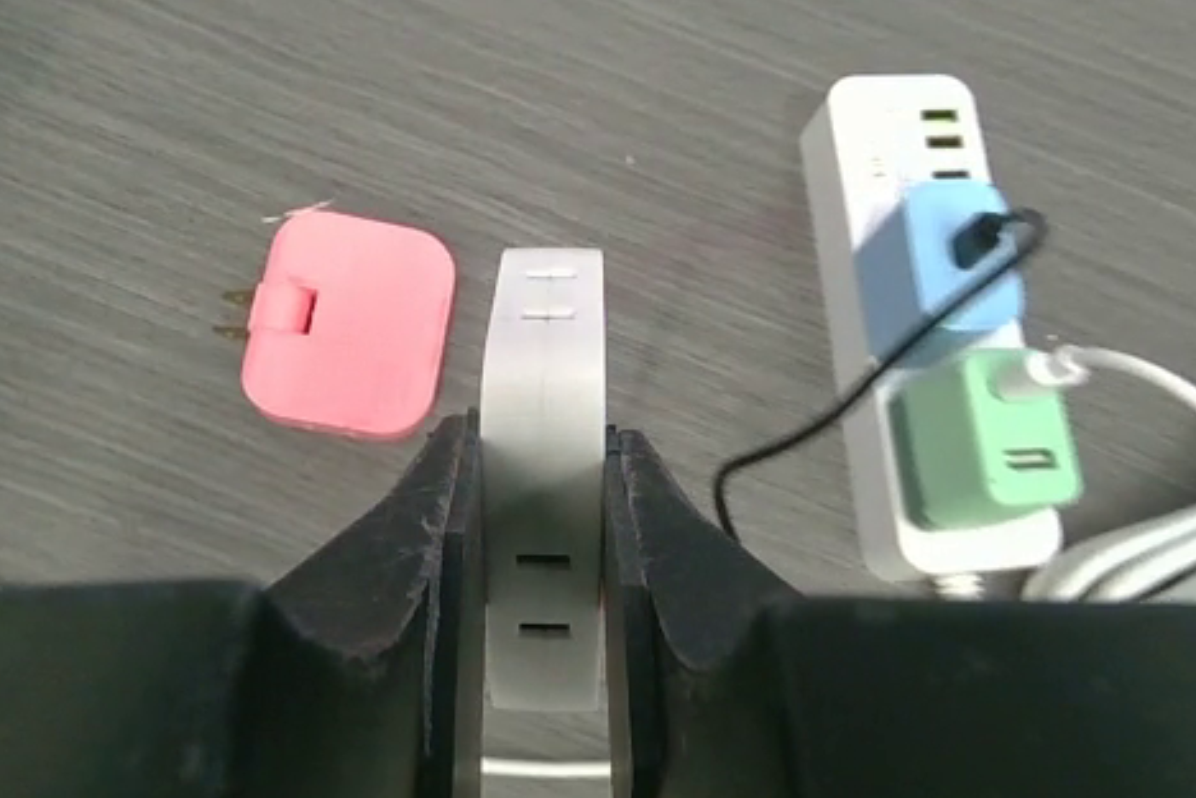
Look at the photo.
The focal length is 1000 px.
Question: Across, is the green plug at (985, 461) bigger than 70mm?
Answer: No

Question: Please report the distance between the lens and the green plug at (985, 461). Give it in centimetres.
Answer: 24.1cm

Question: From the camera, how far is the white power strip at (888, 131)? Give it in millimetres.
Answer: 319mm

